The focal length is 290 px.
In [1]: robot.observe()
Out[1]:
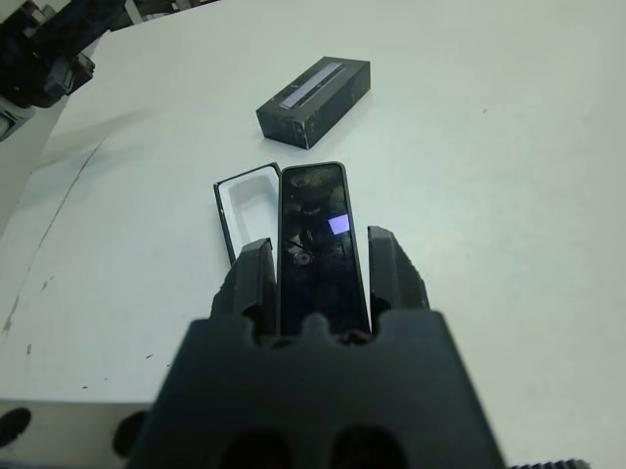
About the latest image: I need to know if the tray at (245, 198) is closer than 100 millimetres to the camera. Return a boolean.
false

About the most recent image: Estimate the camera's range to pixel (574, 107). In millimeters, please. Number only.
243

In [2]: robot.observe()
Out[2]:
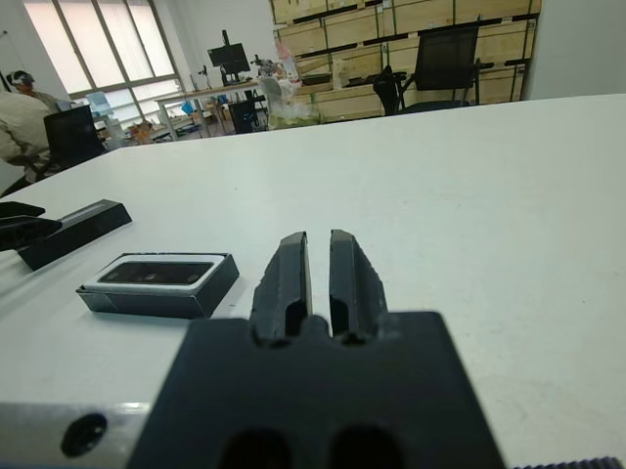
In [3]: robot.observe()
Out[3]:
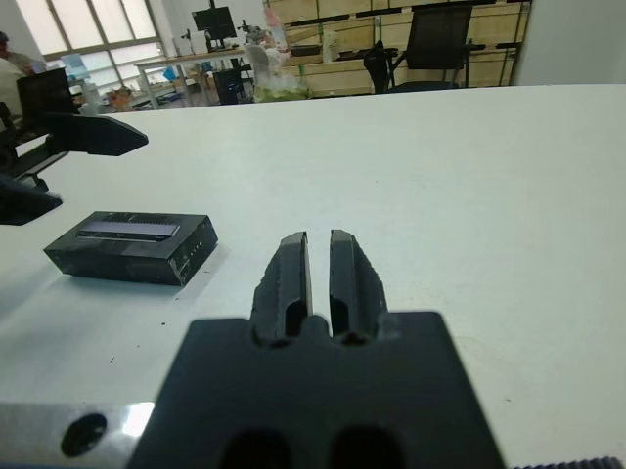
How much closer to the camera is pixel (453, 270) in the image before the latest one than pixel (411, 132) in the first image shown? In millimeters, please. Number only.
52

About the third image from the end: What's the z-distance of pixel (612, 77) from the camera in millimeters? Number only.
264

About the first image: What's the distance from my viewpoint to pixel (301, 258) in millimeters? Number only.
105

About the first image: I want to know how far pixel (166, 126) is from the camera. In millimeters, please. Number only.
311

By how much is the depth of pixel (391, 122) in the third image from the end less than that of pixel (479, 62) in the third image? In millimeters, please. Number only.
2137

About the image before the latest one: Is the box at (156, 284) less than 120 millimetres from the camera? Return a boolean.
false

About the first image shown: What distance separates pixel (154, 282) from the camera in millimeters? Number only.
190

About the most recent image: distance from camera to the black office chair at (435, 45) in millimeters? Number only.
2121

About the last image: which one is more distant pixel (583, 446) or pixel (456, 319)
pixel (456, 319)

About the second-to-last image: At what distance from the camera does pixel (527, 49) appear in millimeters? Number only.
2227

